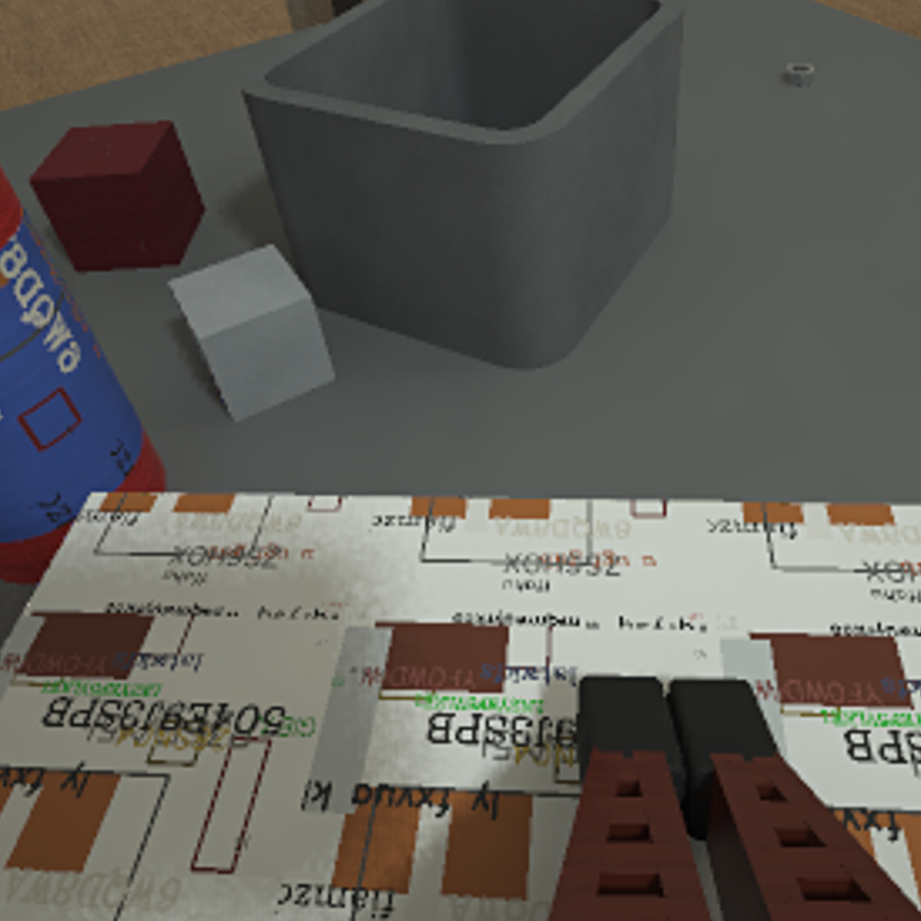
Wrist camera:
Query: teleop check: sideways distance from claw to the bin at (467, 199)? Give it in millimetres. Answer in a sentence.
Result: The left/right gap between the gripper fingers and the bin measures 30 mm left.
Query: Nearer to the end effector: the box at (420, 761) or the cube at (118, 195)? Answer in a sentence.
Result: If you compare the cube at (118, 195) and the box at (420, 761), the one nearest the gripper jaws is the box.
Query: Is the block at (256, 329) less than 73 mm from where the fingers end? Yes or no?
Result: No.
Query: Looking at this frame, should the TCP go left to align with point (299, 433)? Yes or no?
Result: Yes.
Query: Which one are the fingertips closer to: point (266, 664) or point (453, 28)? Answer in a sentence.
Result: Between point (453, 28) and point (266, 664), the end-of-arm tool is nearest to point (266, 664).
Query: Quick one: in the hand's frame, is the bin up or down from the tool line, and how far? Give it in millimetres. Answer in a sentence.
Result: The TCP, moving up or down in the tool frame to center on the bin, needs to go 59 mm up.
